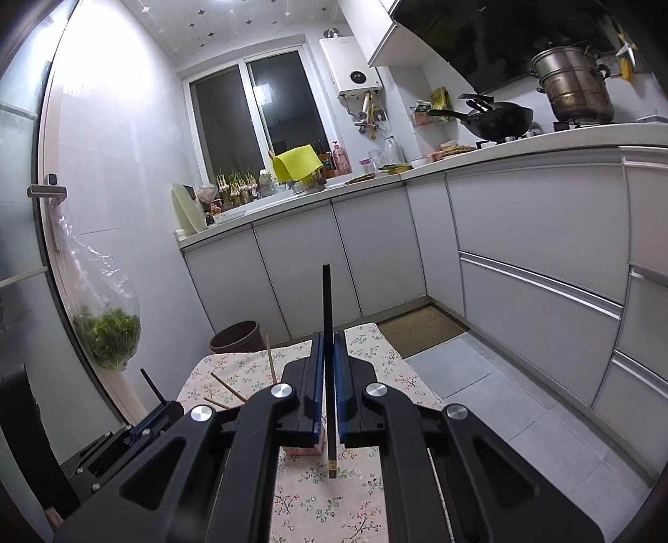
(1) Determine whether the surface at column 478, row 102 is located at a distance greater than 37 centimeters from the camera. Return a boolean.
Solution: true
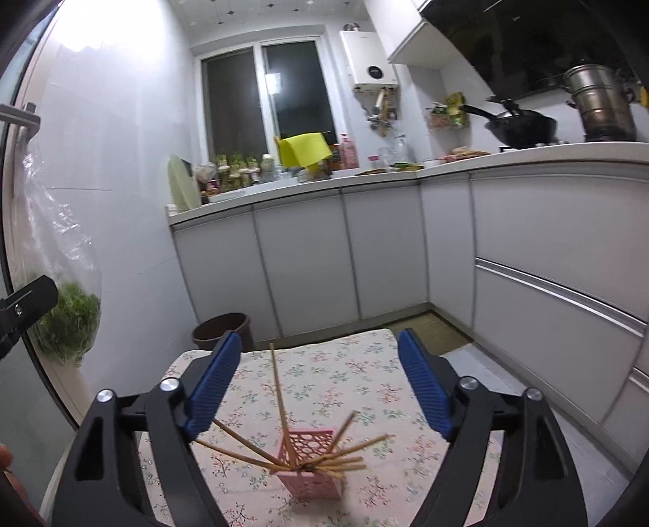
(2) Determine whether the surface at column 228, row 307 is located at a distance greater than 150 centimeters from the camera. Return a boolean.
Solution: false
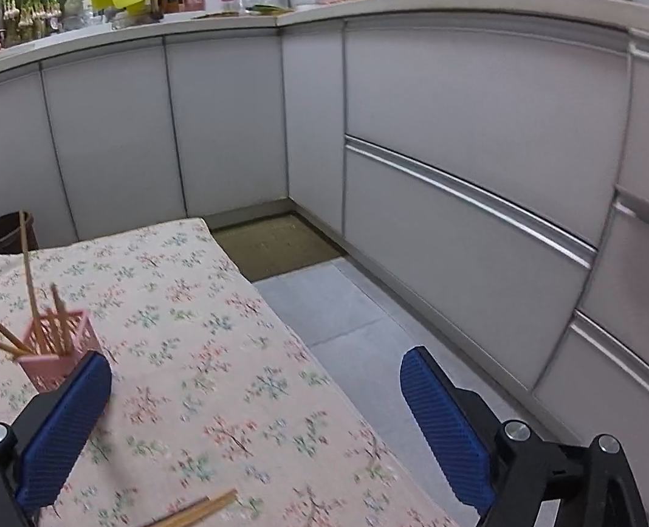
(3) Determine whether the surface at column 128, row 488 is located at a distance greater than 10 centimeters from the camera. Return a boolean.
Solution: true
